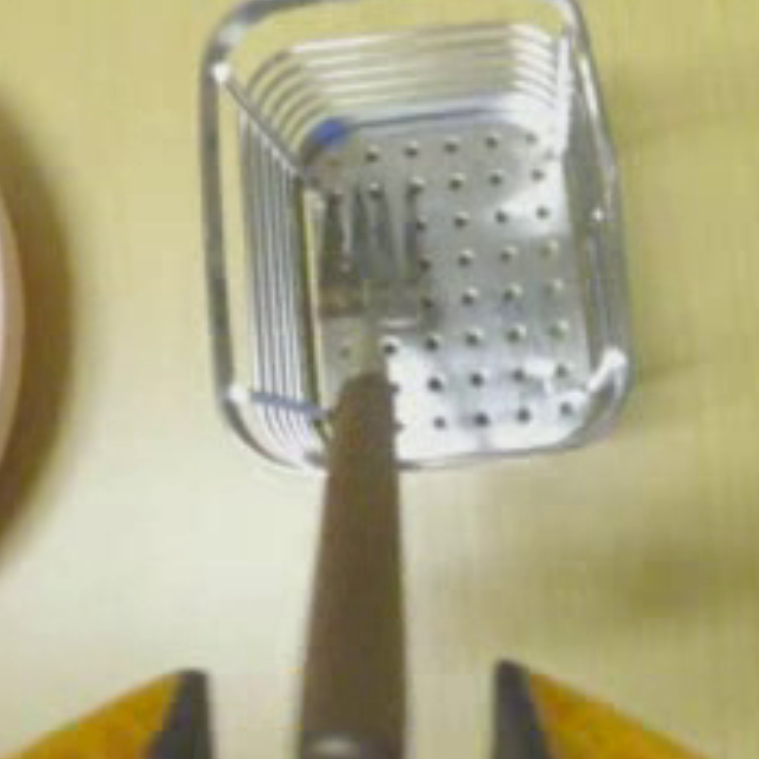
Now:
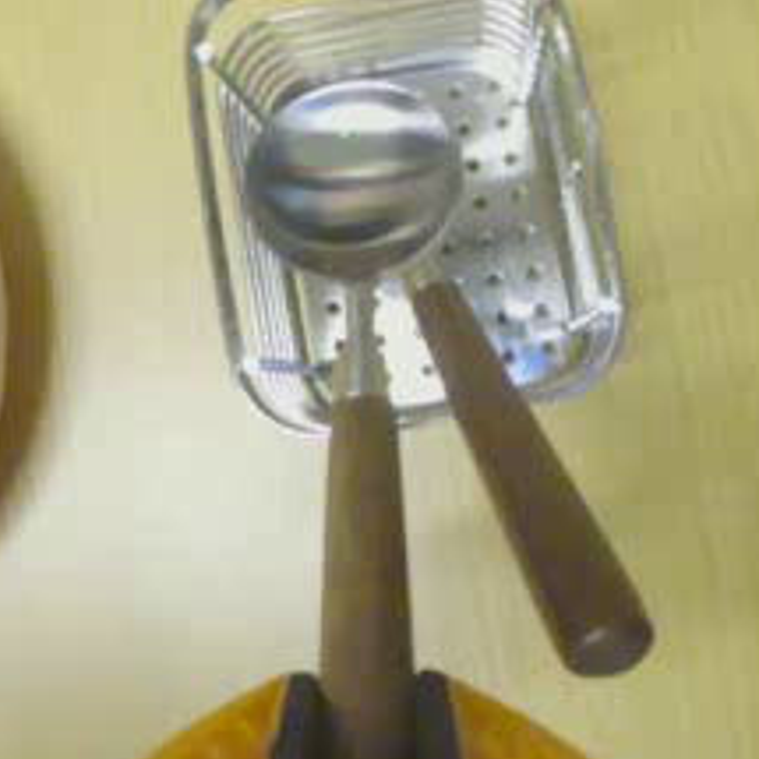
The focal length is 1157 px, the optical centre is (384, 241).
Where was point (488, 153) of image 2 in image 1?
[521, 206]
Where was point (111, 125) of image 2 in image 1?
[146, 158]
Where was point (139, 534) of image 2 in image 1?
[138, 566]
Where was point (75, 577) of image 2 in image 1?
[72, 604]
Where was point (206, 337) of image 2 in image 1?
[205, 367]
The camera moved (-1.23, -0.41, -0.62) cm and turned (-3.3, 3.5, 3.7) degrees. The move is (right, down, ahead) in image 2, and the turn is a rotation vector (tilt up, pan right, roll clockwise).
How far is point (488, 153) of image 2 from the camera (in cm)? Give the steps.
Same point in image 1: (521, 206)
Lens distortion: too large to triangulate
Depth ≈ 31.4 cm
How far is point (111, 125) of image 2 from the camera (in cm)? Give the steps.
Same point in image 1: (146, 158)
Lens distortion: too large to triangulate
Depth ≈ 34.0 cm
